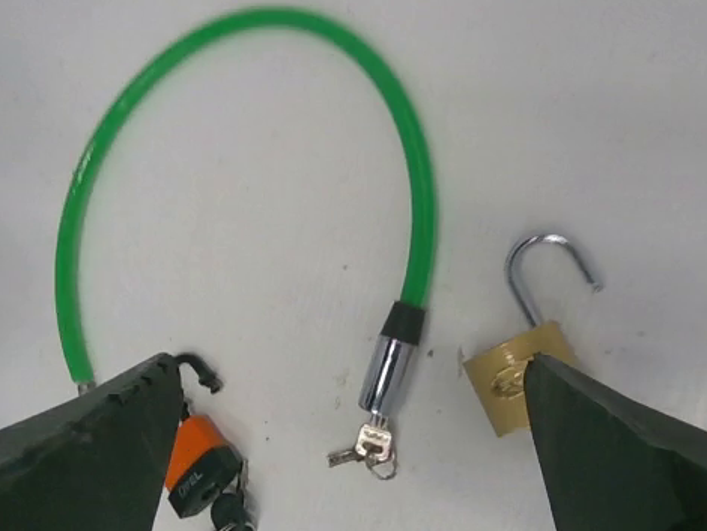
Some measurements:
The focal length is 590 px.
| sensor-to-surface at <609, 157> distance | 28 centimeters |
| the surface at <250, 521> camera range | 33 centimeters |
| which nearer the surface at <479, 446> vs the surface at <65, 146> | the surface at <479, 446> |
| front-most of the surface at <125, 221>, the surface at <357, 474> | the surface at <357, 474> |
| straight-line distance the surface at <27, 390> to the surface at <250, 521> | 21 centimeters |
